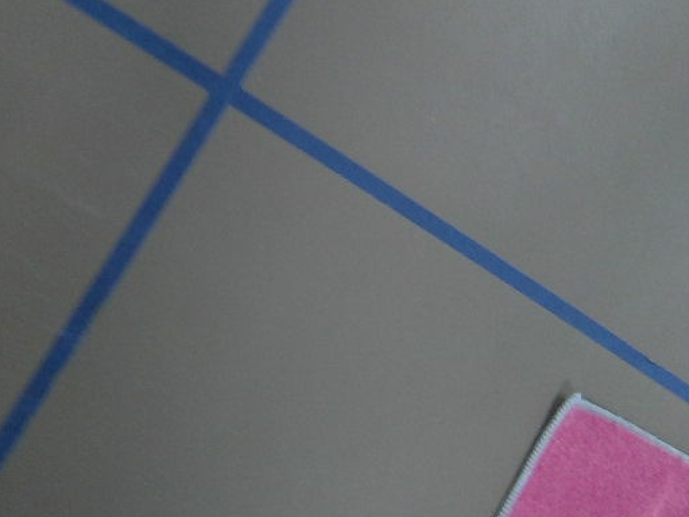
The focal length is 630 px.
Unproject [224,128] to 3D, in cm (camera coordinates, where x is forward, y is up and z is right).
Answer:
(29.6, 6.1, -5.7)

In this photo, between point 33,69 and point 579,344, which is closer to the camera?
point 33,69

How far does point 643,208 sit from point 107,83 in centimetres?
30.4

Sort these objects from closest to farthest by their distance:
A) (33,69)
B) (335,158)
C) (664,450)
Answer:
1. (33,69)
2. (335,158)
3. (664,450)

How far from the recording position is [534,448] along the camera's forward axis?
370 mm

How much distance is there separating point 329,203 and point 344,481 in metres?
0.148

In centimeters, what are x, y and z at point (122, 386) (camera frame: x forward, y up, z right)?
(29.1, -6.1, -10.5)

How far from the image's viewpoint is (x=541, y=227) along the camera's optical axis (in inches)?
14.06

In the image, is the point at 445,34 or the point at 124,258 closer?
the point at 124,258

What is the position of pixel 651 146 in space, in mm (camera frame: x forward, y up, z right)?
(376, 65, 179)

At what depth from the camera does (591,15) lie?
0.354 m

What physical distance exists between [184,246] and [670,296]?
29.4 centimetres

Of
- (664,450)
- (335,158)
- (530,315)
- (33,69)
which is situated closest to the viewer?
(33,69)

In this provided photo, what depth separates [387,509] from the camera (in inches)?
13.50

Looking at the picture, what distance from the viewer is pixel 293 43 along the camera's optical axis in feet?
0.992

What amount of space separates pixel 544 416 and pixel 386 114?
19.8 cm

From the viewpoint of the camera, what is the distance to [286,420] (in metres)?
0.319

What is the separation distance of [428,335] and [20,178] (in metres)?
0.215

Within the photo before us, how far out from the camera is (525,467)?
1.211ft

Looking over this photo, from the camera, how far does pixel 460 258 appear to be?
1.124 ft

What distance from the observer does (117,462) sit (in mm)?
293

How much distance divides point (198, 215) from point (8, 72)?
0.330 feet

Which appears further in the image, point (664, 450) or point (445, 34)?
point (664, 450)
